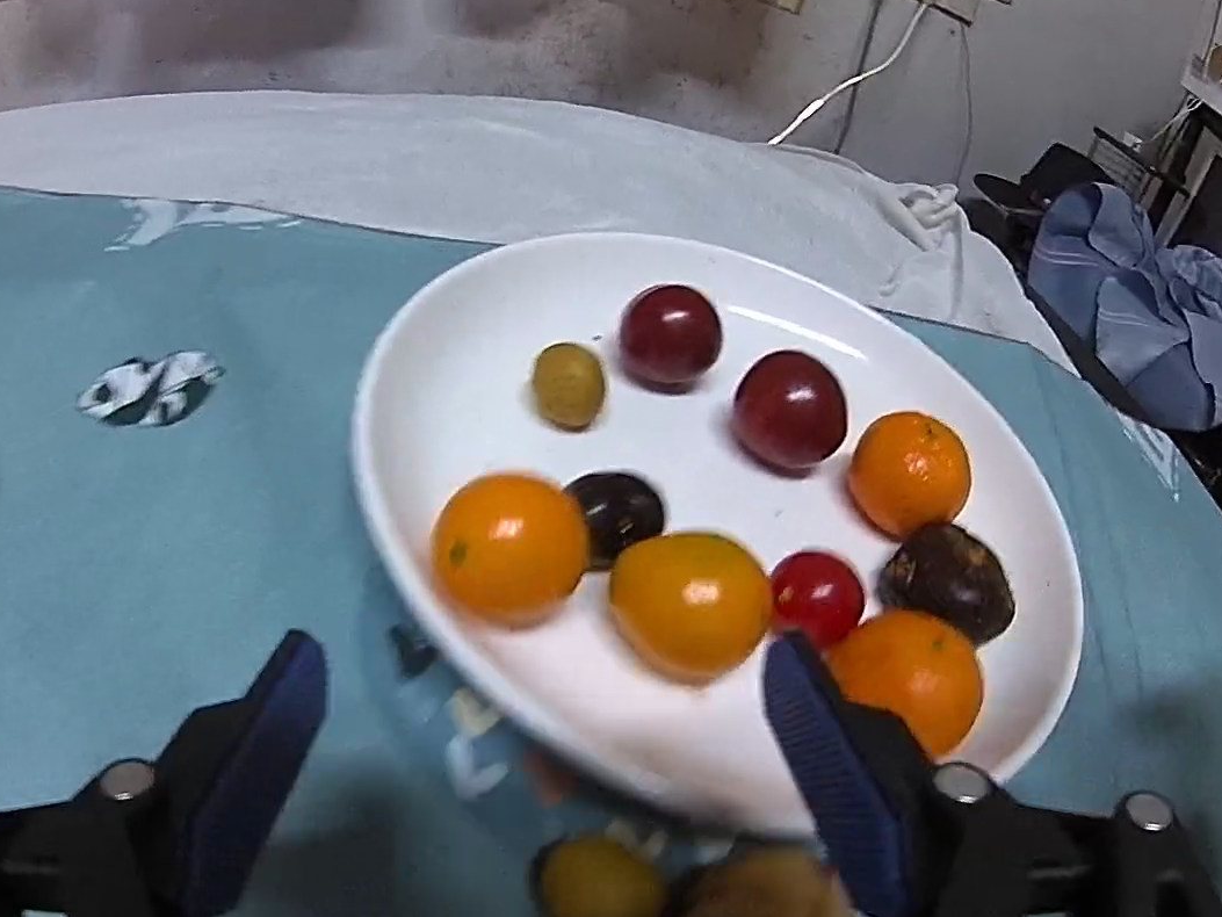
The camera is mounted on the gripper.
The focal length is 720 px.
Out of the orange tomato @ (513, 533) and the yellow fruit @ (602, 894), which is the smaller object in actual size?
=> the yellow fruit
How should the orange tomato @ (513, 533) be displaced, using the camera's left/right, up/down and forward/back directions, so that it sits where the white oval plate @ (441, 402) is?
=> left: 2.6 cm; up: 3.5 cm; forward: 6.5 cm
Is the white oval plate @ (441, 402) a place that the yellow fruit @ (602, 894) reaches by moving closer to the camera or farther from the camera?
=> farther
